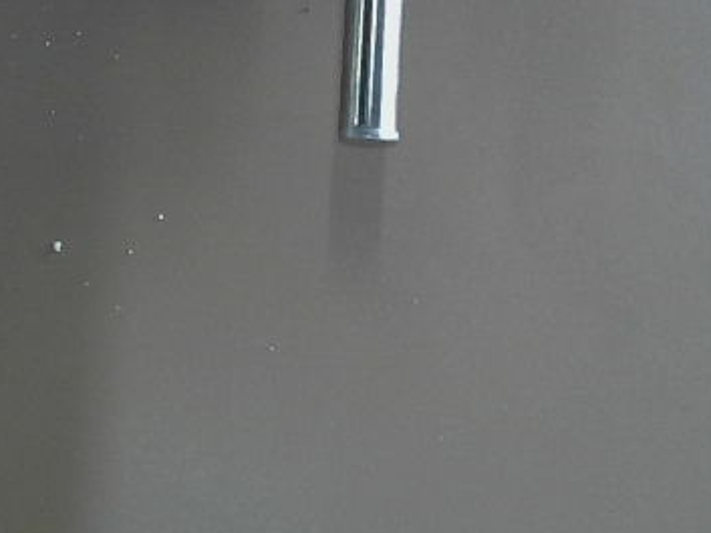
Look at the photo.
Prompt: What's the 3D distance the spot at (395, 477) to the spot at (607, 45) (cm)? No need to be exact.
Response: Roughly 18 centimetres.

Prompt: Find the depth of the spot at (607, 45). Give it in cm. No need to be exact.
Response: About 34 centimetres from the camera.

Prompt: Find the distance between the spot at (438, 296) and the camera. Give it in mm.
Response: Looks like 343 millimetres.

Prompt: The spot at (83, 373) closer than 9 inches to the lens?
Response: no

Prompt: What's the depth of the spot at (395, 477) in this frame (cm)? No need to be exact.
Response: Around 35 centimetres.

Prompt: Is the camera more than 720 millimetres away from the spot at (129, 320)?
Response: no

